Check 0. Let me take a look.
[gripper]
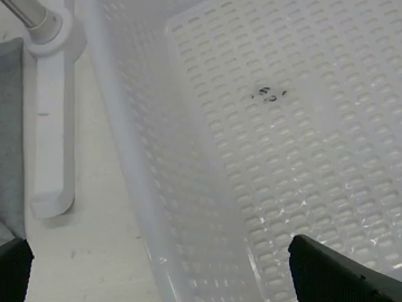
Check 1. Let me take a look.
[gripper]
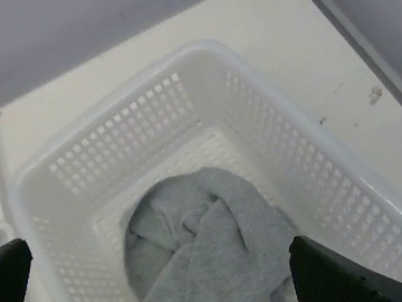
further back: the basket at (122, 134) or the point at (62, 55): The point at (62, 55).
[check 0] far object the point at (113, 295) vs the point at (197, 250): The point at (113, 295).
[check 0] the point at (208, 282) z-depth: 253mm.
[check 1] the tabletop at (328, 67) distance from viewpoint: 535mm.
